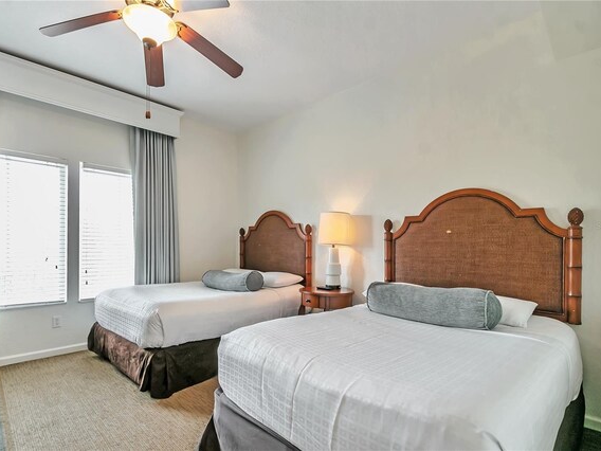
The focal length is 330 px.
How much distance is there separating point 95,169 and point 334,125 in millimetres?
2618

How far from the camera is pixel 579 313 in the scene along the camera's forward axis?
2093 mm

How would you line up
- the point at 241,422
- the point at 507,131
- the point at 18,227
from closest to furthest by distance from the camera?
1. the point at 241,422
2. the point at 507,131
3. the point at 18,227

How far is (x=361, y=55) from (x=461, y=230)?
5.43ft

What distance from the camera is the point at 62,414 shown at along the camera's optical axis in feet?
7.13

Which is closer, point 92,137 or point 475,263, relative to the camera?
point 475,263

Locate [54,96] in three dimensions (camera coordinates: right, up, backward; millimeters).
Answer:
(-2300, 1201, -3068)

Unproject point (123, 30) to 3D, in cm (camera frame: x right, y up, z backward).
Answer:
(-133, 146, -247)

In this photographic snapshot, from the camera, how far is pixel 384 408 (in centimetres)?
106

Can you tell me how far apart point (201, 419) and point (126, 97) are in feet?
10.5

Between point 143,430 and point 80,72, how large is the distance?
3.12m

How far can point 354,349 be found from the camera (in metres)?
1.52

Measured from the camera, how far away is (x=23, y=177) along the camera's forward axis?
10.3 ft

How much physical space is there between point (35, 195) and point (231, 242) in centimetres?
230

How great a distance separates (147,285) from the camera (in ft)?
11.6

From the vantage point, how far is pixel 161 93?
3.53 m

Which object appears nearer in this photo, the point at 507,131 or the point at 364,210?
the point at 507,131

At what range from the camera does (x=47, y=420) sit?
210cm

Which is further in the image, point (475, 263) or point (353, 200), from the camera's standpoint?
point (353, 200)

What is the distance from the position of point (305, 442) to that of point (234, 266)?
3.69 meters

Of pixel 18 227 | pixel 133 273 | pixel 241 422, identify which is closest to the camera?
pixel 241 422

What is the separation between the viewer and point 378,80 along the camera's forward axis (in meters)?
3.19

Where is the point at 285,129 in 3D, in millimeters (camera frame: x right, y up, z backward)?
(-193, 1193, -4138)
